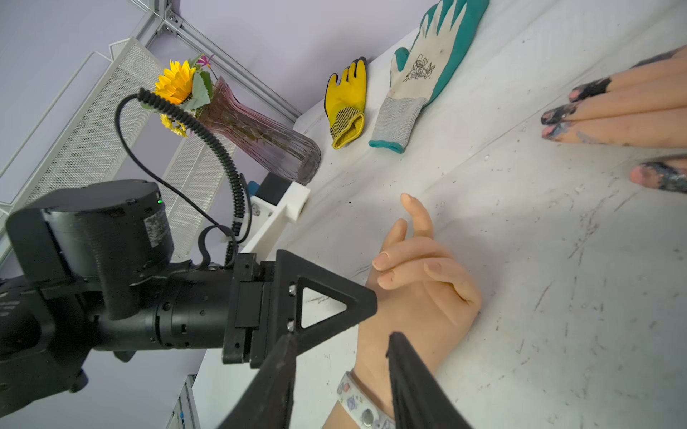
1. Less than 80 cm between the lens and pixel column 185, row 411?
yep
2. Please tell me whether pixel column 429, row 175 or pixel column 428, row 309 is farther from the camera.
pixel column 429, row 175
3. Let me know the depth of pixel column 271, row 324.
~14.7 cm
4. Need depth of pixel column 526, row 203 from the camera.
~18.2 cm
